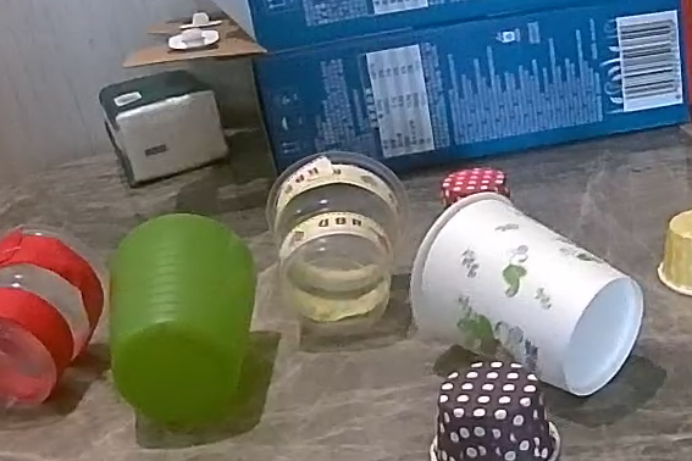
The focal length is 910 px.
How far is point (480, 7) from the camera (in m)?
0.566
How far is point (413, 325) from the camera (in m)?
0.428
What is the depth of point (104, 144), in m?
0.840
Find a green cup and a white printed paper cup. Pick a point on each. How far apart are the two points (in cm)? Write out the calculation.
Green cup: pixel (181, 273), depth ≈ 38.6 cm
White printed paper cup: pixel (499, 284), depth ≈ 35.1 cm
Gap across the image ≈ 12.9 cm
Depth gap = 38.6 - 35.1 = 3.5 cm
Distance = √(gap across the image² + depth gap²) = √(12.9² + 3.5²) = 13.4 cm
